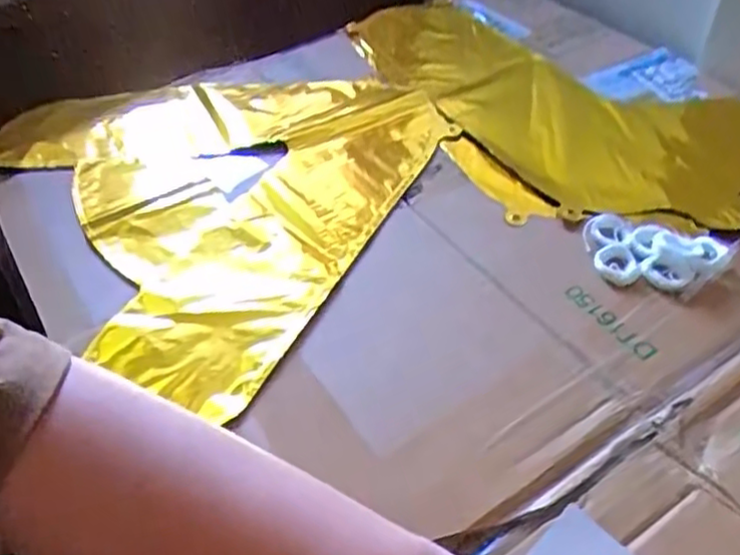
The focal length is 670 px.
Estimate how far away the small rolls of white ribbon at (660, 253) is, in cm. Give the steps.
Endpoints: (582, 234), (728, 265)
True span ≈ 9.5 cm
Span in the image = √((728 - 582)² + (265 - 234)²) = 149 px
Distance = focal length × true span / span in the image = 670 × 9.5 / 149 = 42.7 cm
